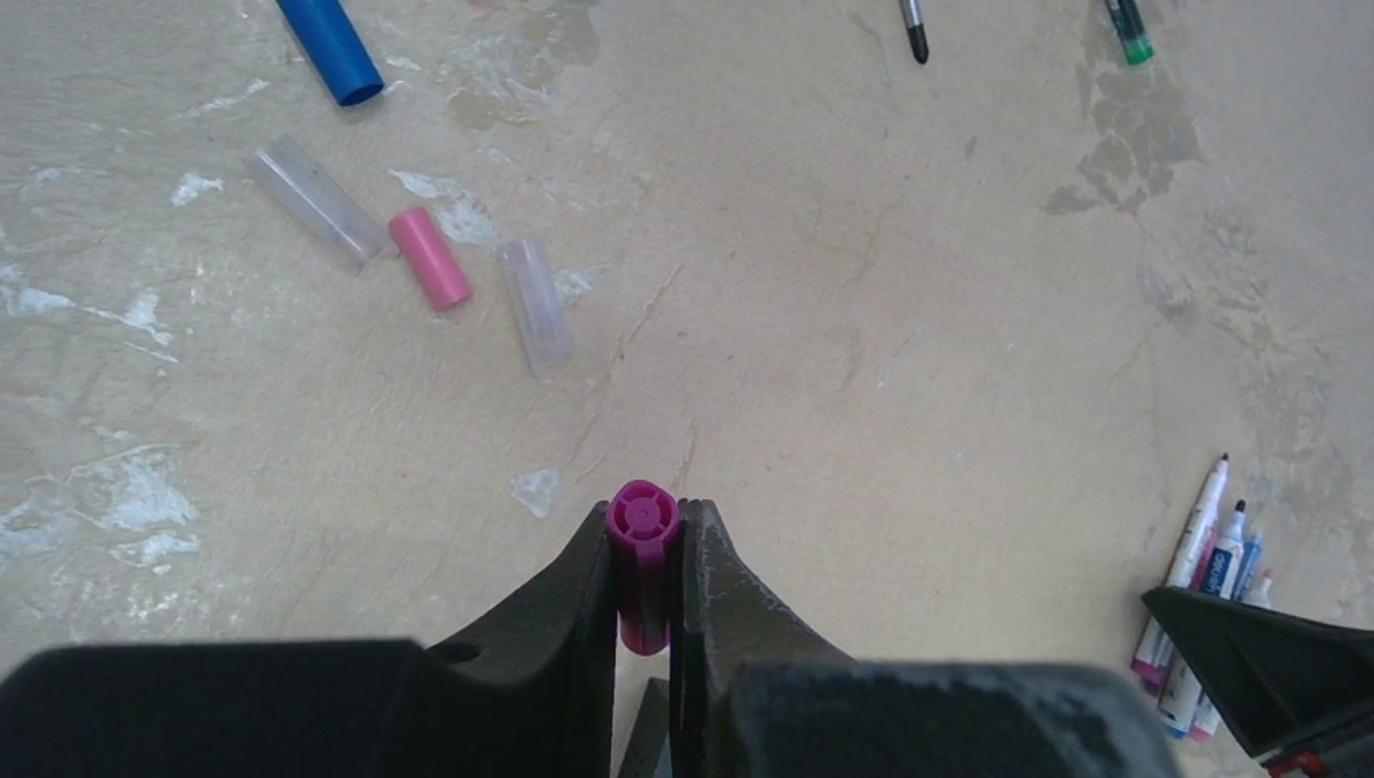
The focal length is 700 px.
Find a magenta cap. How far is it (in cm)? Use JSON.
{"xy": [642, 514], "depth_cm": 12.0}
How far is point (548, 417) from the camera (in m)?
0.24
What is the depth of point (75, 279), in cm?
18.4
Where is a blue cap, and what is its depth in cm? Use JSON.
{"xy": [321, 41], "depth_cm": 19.1}
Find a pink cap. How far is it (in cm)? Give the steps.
Pixel: (412, 227)
Endpoints: (404, 212), (456, 304)
Apparent size = sqrt((456 - 404)**2 + (304 - 212)**2) = 106 px
Physical size ~ 3.1 cm
Distance from the camera = focal length * physical size / apparent size = 700 * 3.1 / 106 = 20.5 cm
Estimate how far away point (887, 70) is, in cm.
28.2
